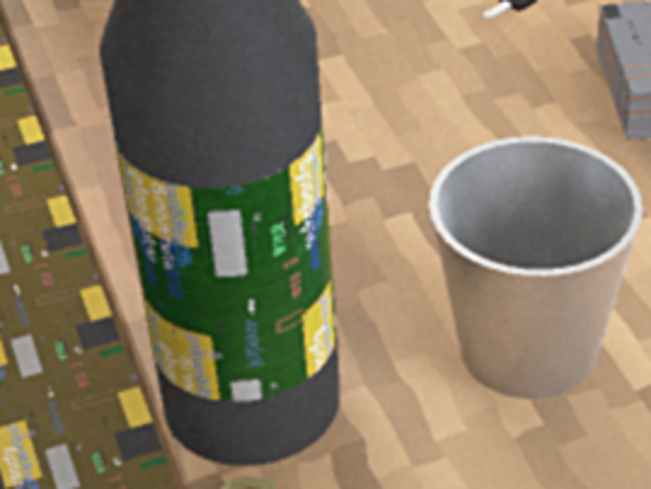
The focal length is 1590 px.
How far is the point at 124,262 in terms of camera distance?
29.88 inches

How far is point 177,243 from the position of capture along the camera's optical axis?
0.583 meters

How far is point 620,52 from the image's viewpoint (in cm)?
81.4

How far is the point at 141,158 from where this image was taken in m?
0.564

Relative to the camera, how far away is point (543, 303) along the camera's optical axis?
0.627 m

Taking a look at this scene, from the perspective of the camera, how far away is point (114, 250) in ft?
2.512

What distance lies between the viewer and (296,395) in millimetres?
643

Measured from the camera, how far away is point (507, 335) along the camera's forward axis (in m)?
0.648

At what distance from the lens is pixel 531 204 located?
69.2cm

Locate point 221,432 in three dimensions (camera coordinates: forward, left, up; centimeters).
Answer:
(64.9, 4.2, -7.6)
